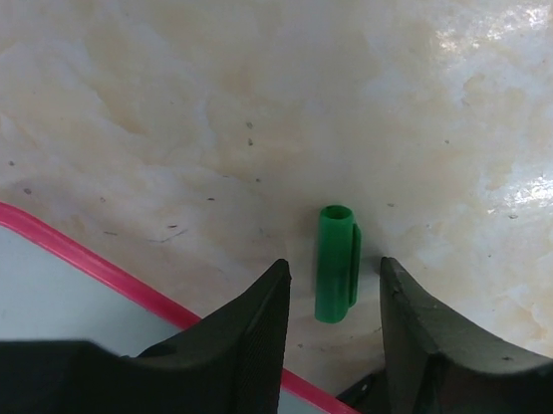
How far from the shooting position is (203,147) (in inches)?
5.43

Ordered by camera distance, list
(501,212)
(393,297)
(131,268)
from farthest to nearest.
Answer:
(131,268), (501,212), (393,297)

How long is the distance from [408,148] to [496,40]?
38 mm

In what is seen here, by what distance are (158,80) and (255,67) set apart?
0.029 metres

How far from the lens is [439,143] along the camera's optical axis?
12.4 cm

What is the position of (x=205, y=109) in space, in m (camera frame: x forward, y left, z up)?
(0.132, 0.020, 0.029)

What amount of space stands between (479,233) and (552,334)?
5.6 cm

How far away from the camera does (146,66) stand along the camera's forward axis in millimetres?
129

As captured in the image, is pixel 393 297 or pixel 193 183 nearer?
pixel 393 297

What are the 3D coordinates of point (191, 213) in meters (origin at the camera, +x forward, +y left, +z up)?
(0.151, 0.028, -0.002)

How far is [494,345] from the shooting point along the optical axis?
0.075 metres

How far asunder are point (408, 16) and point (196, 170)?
0.078 m

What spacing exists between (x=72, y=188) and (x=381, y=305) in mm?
111

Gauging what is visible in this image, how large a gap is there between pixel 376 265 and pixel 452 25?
0.080 meters

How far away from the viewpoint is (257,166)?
138 mm

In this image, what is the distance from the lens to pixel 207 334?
0.086 meters

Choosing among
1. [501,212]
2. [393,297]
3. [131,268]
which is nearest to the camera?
[393,297]

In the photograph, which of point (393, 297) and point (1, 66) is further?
point (1, 66)

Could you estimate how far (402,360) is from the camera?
0.090 meters

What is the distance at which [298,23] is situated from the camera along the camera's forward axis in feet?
0.379

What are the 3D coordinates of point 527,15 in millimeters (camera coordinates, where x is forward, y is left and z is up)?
(103, -65, 50)

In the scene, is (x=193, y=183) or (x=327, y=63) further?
(x=193, y=183)

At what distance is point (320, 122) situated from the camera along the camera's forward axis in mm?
127
